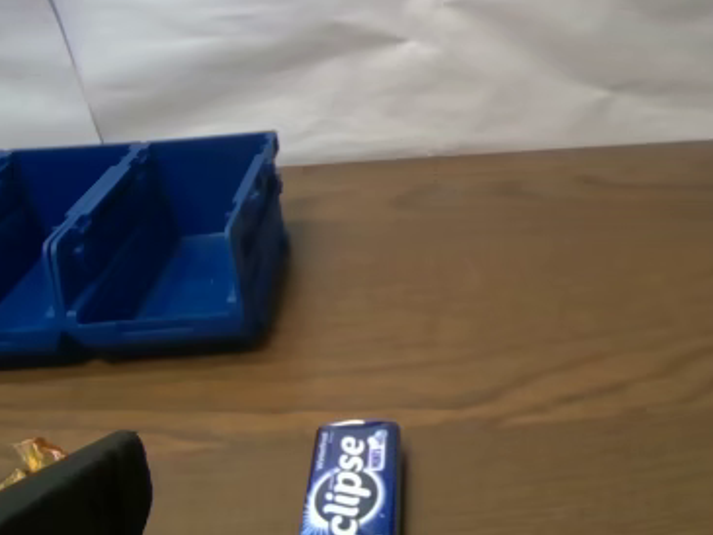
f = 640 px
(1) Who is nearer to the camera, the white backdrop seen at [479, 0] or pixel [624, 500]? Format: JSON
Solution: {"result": "pixel [624, 500]"}
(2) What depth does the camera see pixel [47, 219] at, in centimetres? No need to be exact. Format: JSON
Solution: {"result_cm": 52}
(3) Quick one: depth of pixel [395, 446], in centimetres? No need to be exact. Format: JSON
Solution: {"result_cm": 29}
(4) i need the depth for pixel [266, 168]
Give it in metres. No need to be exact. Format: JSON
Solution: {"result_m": 0.45}
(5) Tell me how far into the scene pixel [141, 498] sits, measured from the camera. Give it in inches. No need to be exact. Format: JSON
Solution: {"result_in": 4}
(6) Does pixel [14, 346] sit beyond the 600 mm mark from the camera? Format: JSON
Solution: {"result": false}
